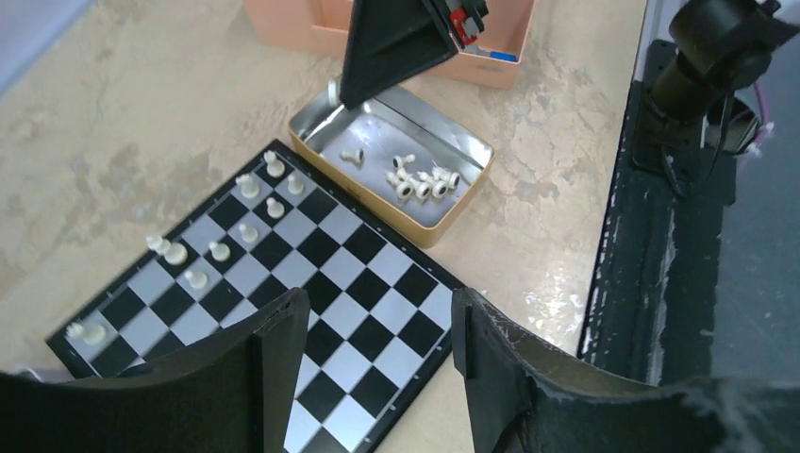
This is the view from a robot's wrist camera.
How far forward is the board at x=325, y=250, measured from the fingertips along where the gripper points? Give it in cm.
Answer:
16.8 cm
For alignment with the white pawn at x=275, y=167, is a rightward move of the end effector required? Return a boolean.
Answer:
false
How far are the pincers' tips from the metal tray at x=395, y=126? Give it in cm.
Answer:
34.2 cm
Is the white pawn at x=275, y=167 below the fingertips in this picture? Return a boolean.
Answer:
false
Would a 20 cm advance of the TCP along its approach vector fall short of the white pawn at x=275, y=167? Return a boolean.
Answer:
true
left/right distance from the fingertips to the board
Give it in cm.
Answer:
left: 6.9 cm
